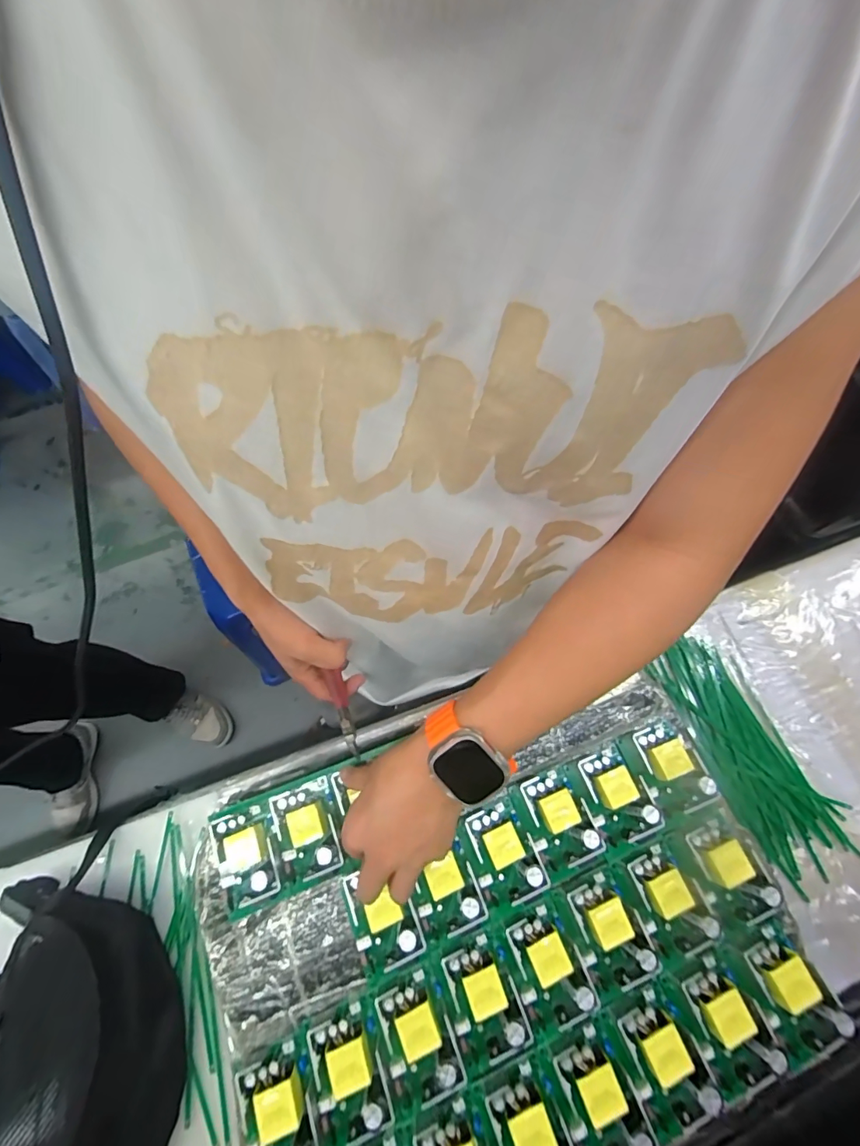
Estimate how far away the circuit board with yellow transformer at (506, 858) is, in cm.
40.3
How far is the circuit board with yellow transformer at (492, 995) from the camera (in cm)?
36.5
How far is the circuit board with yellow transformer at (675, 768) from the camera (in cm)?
42.6
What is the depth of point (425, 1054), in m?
0.34
